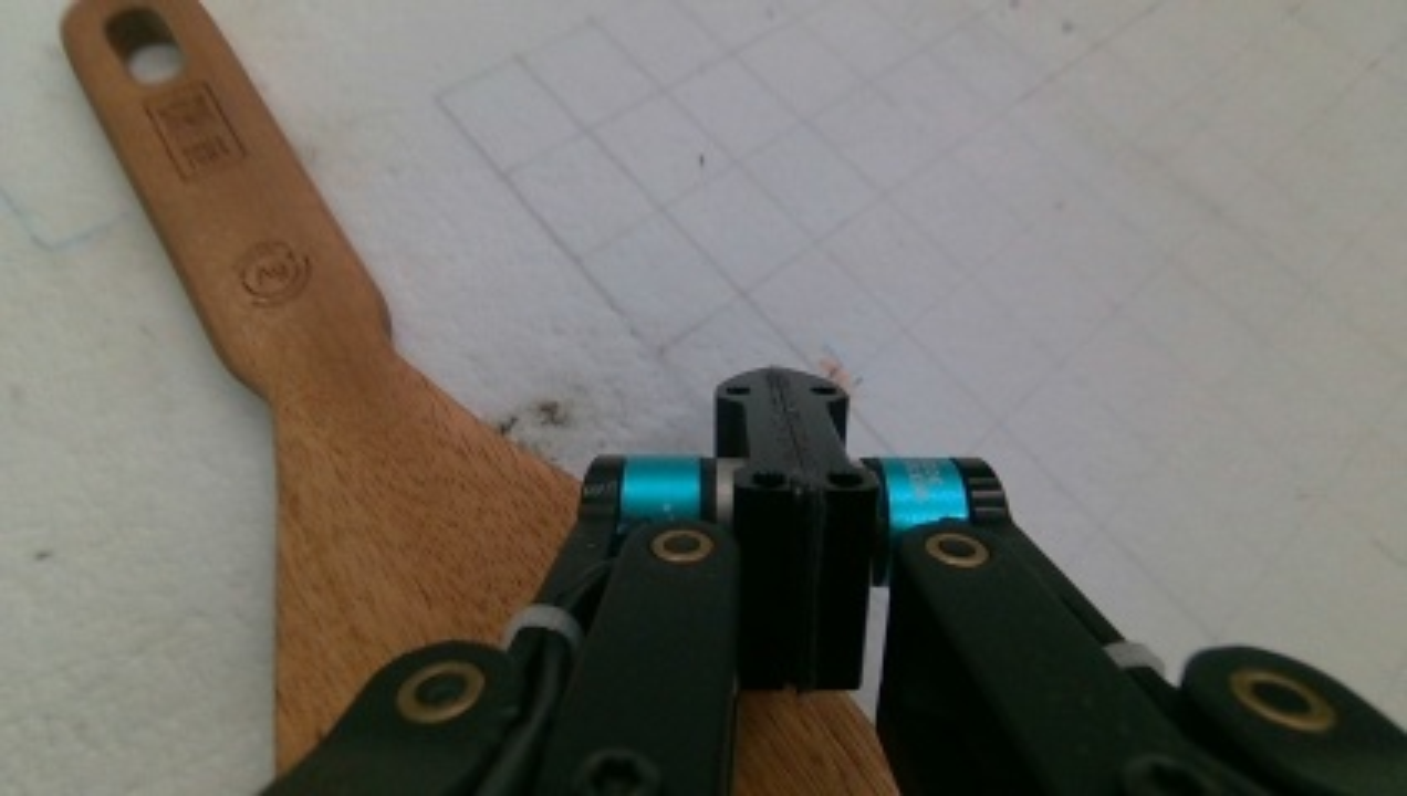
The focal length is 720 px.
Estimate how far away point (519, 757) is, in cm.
5.1
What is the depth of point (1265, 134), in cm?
16.7
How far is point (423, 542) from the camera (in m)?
0.103
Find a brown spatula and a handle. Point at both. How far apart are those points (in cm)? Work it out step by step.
Brown spatula: pixel (423, 509), depth ≈ 10.4 cm
Handle: pixel (287, 296), depth ≈ 11.3 cm
Difference across the image ≈ 4.1 cm
Depth difference = 11.3 - 10.4 = 0.9 cm
Total distance = √(difference across the image² + depth difference²) = √(4.1² + 0.9²) = 4.2 cm
